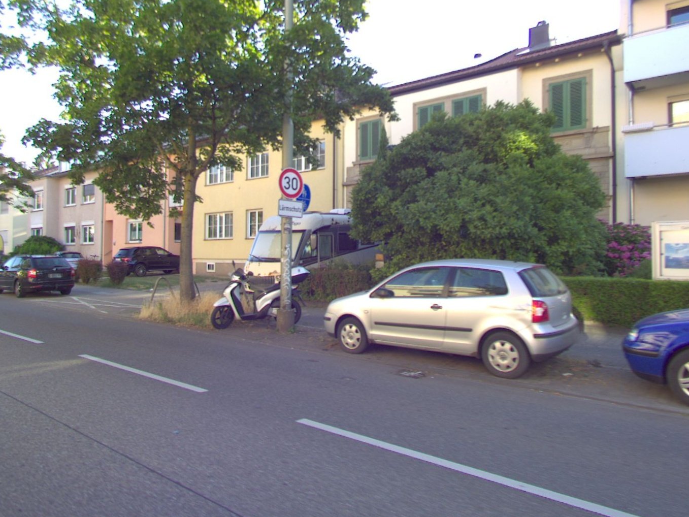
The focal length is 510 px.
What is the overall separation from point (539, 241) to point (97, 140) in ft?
39.5

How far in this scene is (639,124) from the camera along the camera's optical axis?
47.2ft

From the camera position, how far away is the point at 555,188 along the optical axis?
10.8m

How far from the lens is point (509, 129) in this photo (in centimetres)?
1151

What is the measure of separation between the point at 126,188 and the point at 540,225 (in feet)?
39.2

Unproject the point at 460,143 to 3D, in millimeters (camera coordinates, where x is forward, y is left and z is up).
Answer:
(12079, -2731, 2659)

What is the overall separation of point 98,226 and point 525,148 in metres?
33.9

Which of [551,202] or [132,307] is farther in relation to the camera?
[132,307]

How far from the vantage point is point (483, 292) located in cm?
683

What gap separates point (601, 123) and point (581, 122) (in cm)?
58

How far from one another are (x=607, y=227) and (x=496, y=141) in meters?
3.32

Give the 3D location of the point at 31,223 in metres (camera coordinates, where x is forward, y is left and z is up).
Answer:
(42.46, 27.16, 2.99)

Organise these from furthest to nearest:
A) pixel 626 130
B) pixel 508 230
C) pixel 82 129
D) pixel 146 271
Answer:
pixel 146 271 → pixel 626 130 → pixel 82 129 → pixel 508 230

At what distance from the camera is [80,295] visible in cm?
1893

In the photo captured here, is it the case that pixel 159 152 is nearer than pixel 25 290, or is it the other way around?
pixel 159 152

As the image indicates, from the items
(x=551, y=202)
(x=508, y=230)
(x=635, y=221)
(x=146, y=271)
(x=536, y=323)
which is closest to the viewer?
(x=536, y=323)

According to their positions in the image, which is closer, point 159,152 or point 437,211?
point 437,211

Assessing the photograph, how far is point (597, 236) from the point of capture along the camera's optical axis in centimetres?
1160

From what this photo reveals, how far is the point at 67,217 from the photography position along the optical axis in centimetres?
4029

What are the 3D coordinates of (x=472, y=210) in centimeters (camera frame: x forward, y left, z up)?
(1071, -267, 98)

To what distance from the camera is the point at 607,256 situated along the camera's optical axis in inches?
517

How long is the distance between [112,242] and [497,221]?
3202cm

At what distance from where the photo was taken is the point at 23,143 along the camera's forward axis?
11.3 metres
